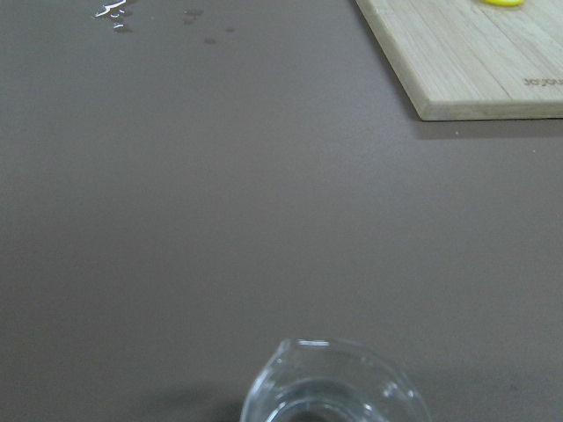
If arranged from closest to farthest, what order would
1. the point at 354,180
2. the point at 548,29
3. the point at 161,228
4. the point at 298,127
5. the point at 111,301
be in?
the point at 111,301
the point at 161,228
the point at 354,180
the point at 298,127
the point at 548,29

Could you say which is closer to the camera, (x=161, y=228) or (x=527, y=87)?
(x=161, y=228)

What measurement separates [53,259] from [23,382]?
0.060m

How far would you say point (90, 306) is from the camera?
0.608 ft

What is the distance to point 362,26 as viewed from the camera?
39.1cm

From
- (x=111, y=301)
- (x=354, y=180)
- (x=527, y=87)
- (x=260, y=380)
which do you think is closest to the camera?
(x=260, y=380)

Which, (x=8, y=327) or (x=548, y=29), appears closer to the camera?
(x=8, y=327)

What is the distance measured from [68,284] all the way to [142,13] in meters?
0.291

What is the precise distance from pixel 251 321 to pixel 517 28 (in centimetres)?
36.7

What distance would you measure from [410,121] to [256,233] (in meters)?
0.152

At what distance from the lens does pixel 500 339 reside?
7.40 inches

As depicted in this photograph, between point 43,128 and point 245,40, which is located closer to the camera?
point 43,128

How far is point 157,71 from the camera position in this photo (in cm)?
31.6

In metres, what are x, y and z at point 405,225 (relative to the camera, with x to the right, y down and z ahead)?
(0.070, 0.009, 0.230)

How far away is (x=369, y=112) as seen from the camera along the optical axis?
29.8 centimetres

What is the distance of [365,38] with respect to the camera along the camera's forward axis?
37.5 centimetres

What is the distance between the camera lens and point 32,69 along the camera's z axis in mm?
308

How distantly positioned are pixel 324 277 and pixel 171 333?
7.7 cm

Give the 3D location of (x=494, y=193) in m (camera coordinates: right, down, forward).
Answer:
(0.131, -0.010, 0.251)

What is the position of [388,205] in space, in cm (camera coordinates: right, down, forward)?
(6.2, -0.3, 23.9)

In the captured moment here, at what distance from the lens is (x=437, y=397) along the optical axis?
0.555ft

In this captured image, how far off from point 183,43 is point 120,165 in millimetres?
154

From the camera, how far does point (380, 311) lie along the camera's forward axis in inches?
7.62
